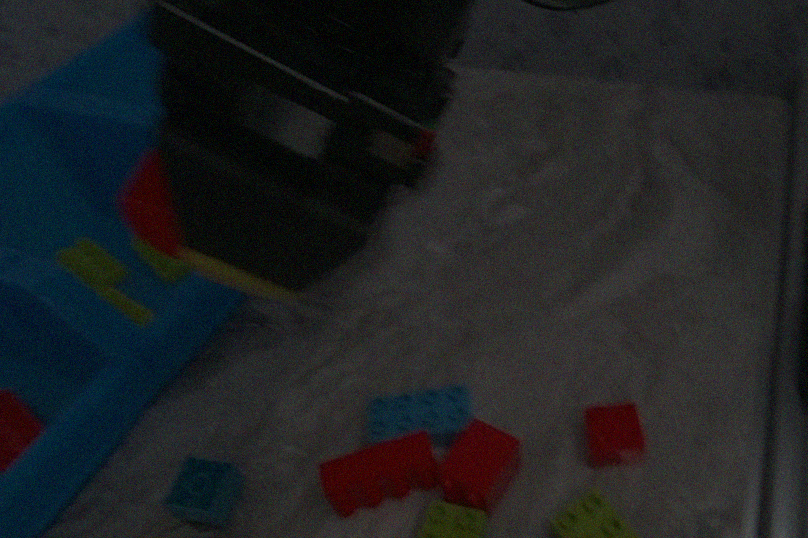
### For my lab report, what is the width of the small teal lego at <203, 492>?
About 0.04 m

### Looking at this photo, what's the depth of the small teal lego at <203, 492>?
About 0.34 m

